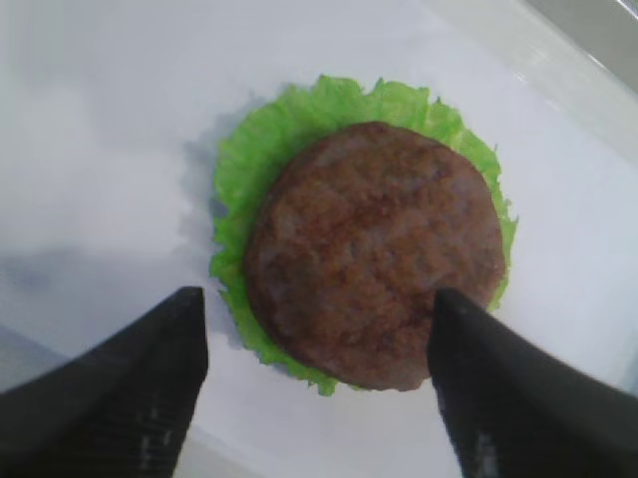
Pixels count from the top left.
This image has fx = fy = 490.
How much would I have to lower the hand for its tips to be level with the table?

about 3.0 inches

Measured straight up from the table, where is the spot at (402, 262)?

about 1.7 inches

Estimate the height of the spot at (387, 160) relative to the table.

about 1.6 inches

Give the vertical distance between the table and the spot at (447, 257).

about 1.7 inches

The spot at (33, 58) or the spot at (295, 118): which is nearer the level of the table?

the spot at (33, 58)

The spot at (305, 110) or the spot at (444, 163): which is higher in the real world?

the spot at (444, 163)

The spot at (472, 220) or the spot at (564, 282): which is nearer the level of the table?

the spot at (564, 282)

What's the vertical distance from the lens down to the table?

about 7.7 inches

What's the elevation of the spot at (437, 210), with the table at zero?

about 1.7 inches

